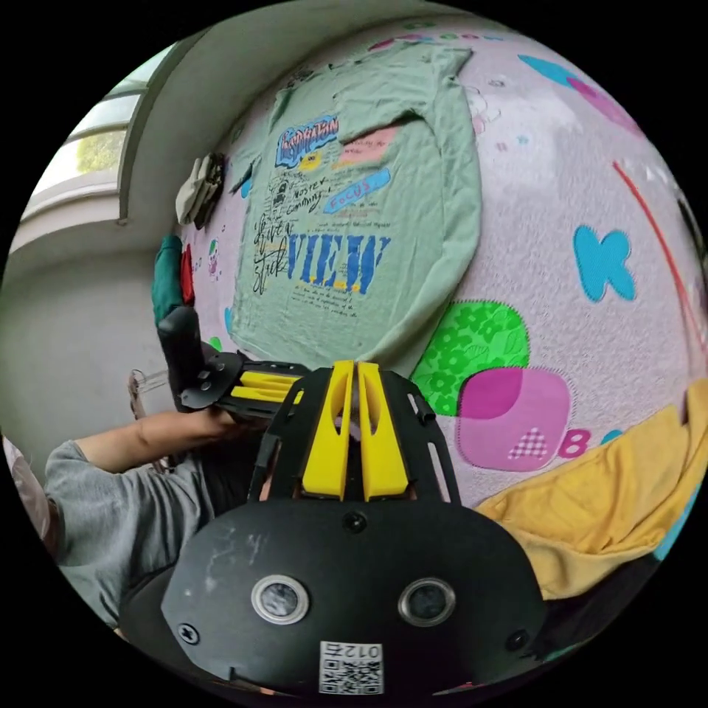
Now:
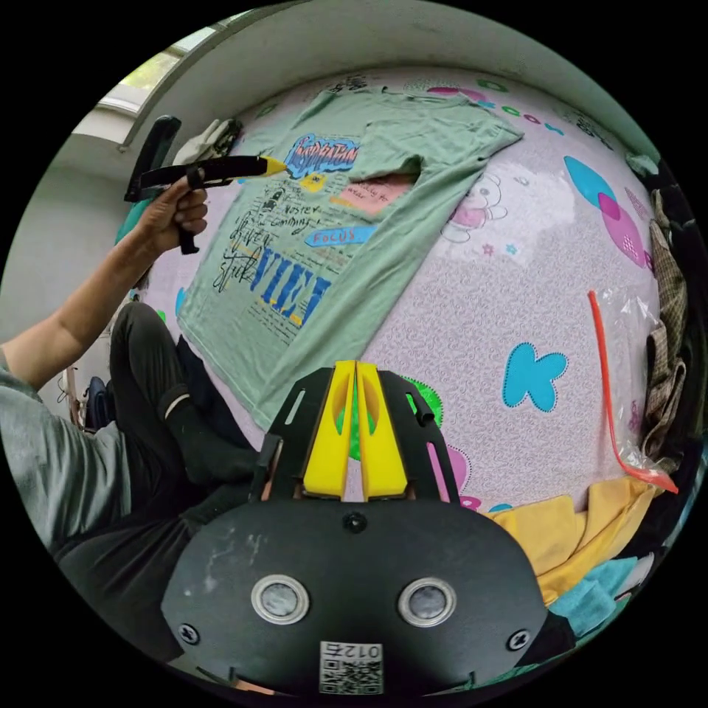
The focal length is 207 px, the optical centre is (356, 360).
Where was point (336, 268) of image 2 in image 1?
[363, 221]
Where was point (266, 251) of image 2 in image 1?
[291, 238]
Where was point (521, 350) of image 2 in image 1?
[582, 234]
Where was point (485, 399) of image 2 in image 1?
[568, 299]
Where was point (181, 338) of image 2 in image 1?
[239, 352]
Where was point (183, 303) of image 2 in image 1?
[231, 320]
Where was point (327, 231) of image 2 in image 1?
[341, 194]
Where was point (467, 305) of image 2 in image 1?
[508, 204]
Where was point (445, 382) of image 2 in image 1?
[518, 292]
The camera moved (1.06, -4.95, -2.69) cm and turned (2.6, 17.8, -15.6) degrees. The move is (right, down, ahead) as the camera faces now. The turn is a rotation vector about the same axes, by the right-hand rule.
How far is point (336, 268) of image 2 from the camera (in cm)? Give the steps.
Match in image 1: (363, 221)
Lens distortion: too large to triangulate
Estimated depth ≈ 28.4 cm
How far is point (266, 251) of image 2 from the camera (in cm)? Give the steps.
Match in image 1: (291, 238)
Lens distortion: too large to triangulate
Estimated depth ≈ 32.5 cm
